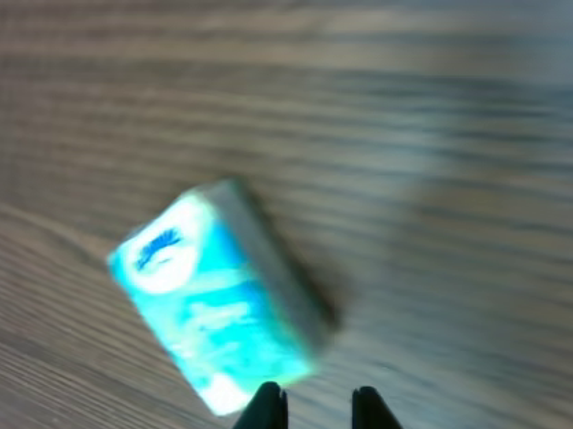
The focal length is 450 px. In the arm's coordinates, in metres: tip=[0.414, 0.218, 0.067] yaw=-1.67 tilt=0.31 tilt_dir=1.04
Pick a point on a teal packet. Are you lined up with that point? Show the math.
Teal packet: at (235, 314)
Spot straight below the gripper: (386, 285)
Gap right in the picture ≈ -0.045 m
Gap up in the picture ≈ -0.004 m
Picture right, in the arm's axes = (cos(yaw), sin(yaw)) = (cos(-1.67), sin(-1.67)) = (-0.099, -0.995)
Picture up, in the arm's axes = (-sin(yaw), cos(yaw)) = (0.995, -0.099)
Move = gap right * picture right + gap up * picture up = -0.045 * (-0.099, -0.995) + (-0.004) * (0.995, -0.099) = (0.000, 0.045) m
Goal = tip + move = (0.414, 0.218) + (0.000, 0.045) = (0.414, 0.263) m
Length of the move = sqrt(0.000^2 + 0.045^2) = 0.045 m
Lined up (within 0.02 m)? 0.045 >= 0.02, so no
